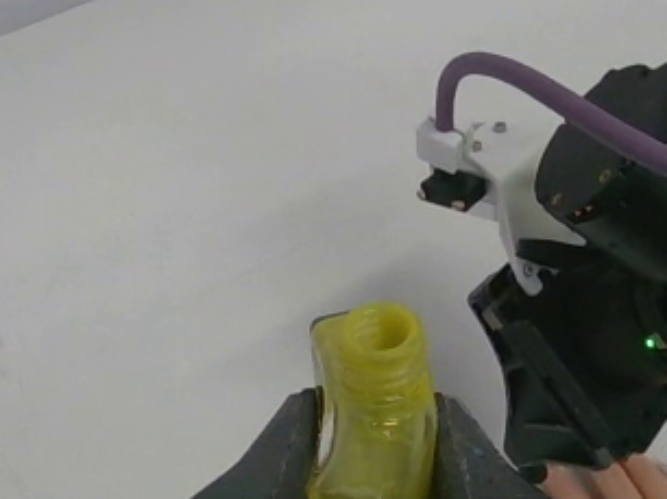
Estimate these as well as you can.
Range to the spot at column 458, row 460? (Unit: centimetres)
10.9 cm
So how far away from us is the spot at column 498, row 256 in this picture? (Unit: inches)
21.9 in
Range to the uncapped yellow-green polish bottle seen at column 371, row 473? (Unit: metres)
0.115 m
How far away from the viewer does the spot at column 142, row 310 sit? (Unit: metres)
0.539 m
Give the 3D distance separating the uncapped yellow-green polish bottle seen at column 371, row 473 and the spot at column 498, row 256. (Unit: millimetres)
455 mm
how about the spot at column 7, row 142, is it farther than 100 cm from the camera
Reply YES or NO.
NO
